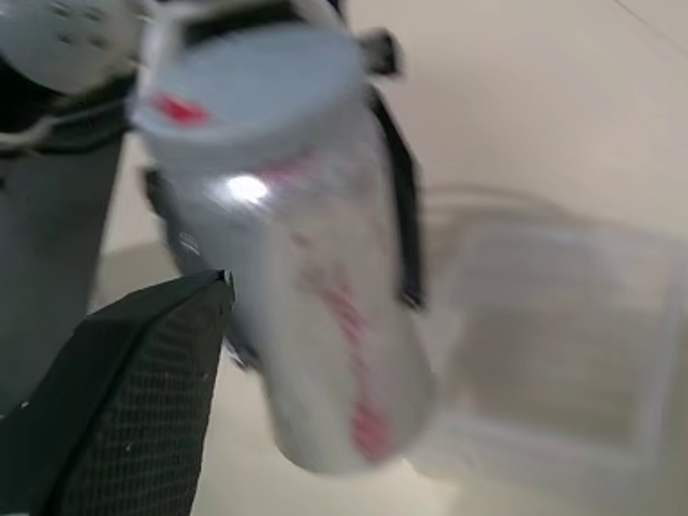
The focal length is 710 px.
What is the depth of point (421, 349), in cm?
18.6
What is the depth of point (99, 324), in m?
0.074
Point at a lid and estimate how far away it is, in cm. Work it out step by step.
Position in the image: (248, 97)
Opposite edges: (135, 127), (364, 70)
Apparent size = √((364 - 135)² + (127 - 70)²) = 236 px
Actual size ≈ 4.7 cm
Distance from the camera = focal length × actual size / apparent size = 710 × 4.7 / 236 = 14.1 cm
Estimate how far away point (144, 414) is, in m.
0.071
